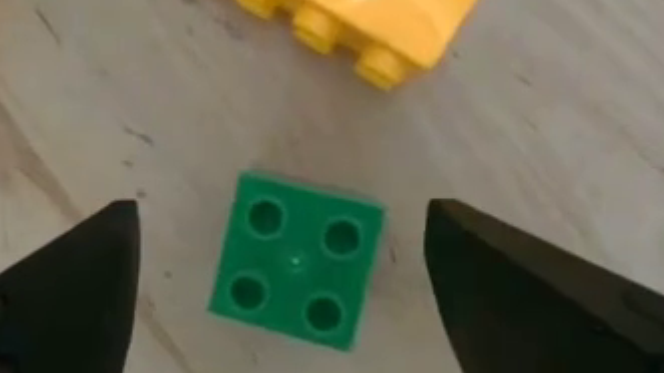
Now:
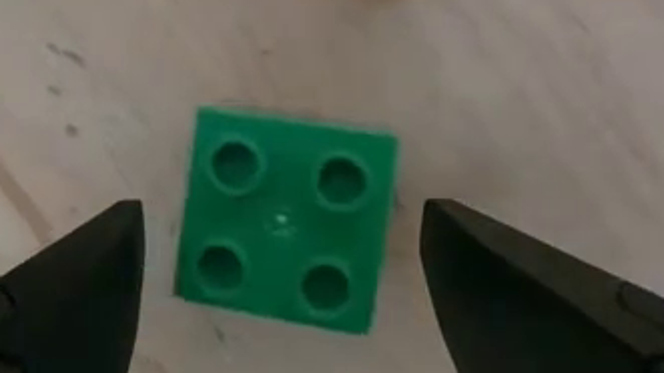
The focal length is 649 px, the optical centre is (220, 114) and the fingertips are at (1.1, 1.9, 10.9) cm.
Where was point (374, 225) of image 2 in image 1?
[361, 272]
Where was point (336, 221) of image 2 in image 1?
[334, 266]
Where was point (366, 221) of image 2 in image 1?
[356, 268]
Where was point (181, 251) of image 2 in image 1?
[218, 278]
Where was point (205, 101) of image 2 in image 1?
[246, 170]
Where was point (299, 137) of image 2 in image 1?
[314, 202]
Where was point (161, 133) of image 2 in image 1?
[209, 198]
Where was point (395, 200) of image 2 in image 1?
[381, 252]
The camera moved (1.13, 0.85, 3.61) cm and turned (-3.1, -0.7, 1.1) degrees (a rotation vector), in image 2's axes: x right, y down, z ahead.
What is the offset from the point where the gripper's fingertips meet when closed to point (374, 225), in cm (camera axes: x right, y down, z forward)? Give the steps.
In image 1: (361, 272)
Lens distortion: too large to triangulate
Depth by eye ≈ 10.0 cm
Right of the camera = (x − centre x) × depth / focal length = (374 − 220) × 10.0 / 649 = 2.4 cm
Down from the camera = (y − centre y) × depth / focal length = (225 − 114) × 10.0 / 649 = 1.7 cm
Offset = (right, down, depth) − fingertips = (2.4, 1.7, 10.0) − (1.1, 1.9, 10.9) = (1.3, -0.2, -0.9) cm
Between the fingers? yes
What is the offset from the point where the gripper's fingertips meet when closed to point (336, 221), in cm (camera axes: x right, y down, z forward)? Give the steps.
In image 1: (334, 266)
Lens distortion: small
Corrected for the turn = (334, 266) rotated by (3.1, 0.7, -1.1) degrees = (343, 227)
Parallax in x = 343 − 336 = 7 px, too small to triangulate
Depth by eye ≈ 10.1 cm
Right of the camera = (x − centre x) × depth / focal length = (336 − 220) × 10.1 / 649 = 1.8 cm
Down from the camera = (y − centre y) × depth / focal length = (221 − 114) × 10.1 / 649 = 1.7 cm
Offset = (right, down, depth) − fingertips = (1.8, 1.7, 10.1) − (1.1, 1.9, 10.9) = (0.7, -0.2, -0.8) cm
Between the fingers? yes
